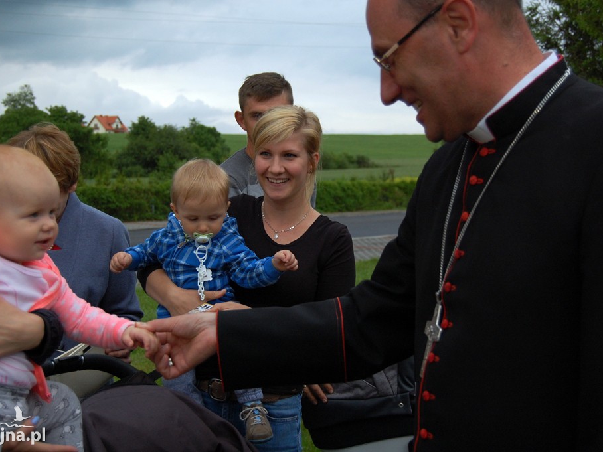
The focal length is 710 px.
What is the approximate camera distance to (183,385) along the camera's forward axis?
322cm

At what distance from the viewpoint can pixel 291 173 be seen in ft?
11.5

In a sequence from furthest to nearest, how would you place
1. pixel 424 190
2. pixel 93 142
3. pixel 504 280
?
pixel 93 142, pixel 424 190, pixel 504 280

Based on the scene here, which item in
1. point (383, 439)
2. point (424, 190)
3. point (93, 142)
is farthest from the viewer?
point (93, 142)

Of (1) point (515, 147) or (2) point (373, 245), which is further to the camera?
(2) point (373, 245)

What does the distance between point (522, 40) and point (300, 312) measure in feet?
3.72

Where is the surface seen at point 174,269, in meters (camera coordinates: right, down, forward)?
(-0.60, 0.20, 3.34)

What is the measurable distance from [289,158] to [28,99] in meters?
64.7

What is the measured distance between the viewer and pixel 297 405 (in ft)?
10.8

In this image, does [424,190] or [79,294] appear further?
[79,294]

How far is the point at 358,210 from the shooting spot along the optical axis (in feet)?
92.1

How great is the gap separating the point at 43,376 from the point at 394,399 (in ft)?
4.96

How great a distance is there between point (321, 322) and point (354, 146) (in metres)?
64.2

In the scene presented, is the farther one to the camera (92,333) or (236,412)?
(236,412)

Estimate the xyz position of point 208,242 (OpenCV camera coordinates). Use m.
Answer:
(-0.43, 0.08, 3.29)

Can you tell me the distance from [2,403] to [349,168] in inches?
1862

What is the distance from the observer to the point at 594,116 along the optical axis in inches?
72.6

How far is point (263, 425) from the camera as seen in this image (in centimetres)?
309

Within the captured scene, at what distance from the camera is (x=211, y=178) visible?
3284mm

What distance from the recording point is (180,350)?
254cm

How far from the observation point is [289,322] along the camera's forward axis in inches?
95.6

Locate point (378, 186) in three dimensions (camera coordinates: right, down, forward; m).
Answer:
(3.13, -1.63, 29.03)

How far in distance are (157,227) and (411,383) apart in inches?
756
